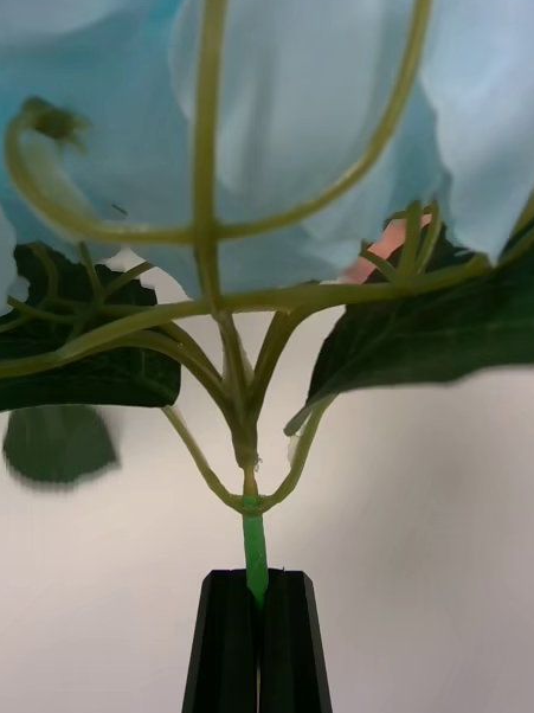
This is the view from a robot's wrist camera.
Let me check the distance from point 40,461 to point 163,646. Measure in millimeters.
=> Roughly 171 millimetres.
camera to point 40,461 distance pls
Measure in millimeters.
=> Roughly 375 millimetres.
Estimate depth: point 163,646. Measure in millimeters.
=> Roughly 337 millimetres.
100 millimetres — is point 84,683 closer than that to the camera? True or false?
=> False.
